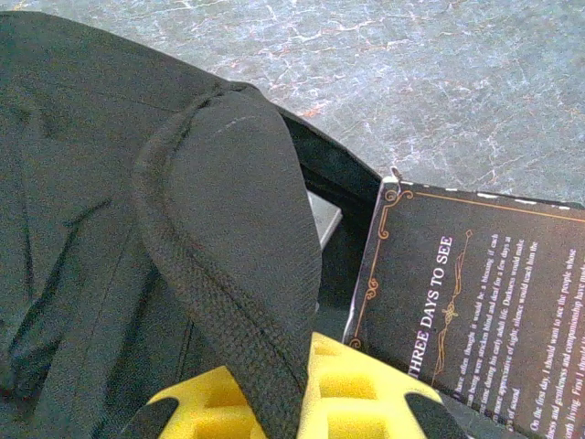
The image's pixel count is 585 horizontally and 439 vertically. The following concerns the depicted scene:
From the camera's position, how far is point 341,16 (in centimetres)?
47.0

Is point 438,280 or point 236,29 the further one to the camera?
point 236,29

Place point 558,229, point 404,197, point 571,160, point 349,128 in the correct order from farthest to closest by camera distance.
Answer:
1. point 571,160
2. point 349,128
3. point 404,197
4. point 558,229

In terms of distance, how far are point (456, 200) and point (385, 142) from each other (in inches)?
9.69

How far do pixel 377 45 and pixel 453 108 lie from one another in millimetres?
130

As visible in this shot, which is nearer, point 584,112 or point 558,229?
point 558,229

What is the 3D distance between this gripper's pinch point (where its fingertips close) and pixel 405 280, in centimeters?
13.5

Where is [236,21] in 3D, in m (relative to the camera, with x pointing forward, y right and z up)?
(0.439, -0.064, 0.244)

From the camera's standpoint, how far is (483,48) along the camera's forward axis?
0.505m

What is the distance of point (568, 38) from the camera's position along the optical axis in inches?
21.24

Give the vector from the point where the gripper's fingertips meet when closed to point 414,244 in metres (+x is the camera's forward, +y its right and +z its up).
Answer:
(0.120, 0.074, 0.020)

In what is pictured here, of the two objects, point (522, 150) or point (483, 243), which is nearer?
point (483, 243)

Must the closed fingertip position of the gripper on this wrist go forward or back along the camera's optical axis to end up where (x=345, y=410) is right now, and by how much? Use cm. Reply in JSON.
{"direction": "back", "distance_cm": 3.2}

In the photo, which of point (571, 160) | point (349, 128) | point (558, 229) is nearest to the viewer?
point (558, 229)

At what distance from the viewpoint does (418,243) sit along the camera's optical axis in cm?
21.3

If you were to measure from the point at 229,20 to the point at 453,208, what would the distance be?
1.213 feet

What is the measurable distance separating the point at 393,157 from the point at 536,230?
26.1cm

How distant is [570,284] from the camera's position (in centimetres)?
17.8

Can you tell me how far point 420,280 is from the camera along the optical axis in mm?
206

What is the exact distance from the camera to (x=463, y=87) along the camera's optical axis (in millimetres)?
483

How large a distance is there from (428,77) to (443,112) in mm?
52

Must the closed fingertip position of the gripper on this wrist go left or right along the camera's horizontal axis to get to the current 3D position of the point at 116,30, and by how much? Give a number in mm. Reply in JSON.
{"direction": "left", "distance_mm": 198}

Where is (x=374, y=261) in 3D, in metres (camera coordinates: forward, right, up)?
(0.221, 0.053, -0.025)

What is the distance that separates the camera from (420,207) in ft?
0.718

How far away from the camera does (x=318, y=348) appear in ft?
0.268

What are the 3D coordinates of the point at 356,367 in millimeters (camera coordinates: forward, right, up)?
(74, 14, -30)

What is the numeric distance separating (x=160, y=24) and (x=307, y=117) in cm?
20.4
